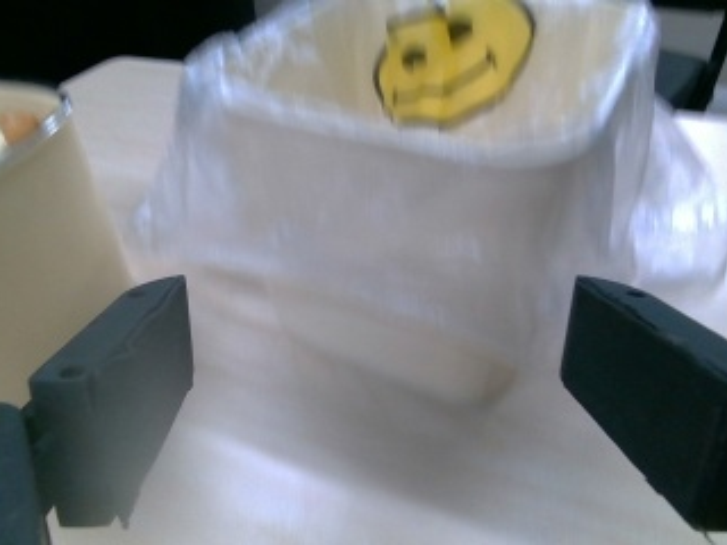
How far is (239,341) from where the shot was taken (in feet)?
0.937

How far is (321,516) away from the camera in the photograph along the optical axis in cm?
21.4

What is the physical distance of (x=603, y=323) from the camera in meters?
0.090

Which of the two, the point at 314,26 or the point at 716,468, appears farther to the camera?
the point at 314,26

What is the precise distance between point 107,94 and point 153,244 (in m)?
0.331

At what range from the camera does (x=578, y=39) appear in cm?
24.5

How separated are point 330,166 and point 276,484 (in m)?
0.146

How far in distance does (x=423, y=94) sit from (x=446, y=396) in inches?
7.01

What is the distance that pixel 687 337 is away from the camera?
7.6 centimetres

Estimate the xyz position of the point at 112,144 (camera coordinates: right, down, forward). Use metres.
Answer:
(-0.254, -0.130, 0.483)

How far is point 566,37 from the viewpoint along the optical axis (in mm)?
247

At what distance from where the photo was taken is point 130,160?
455 millimetres

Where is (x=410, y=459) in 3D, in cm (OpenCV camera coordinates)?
(2.1, 8.7, 23.0)

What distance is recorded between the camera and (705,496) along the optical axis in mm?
72

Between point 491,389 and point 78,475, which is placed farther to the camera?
point 491,389

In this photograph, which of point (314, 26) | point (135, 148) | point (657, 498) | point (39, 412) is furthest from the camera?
point (135, 148)

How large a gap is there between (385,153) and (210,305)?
0.185 metres

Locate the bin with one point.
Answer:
(387, 214)
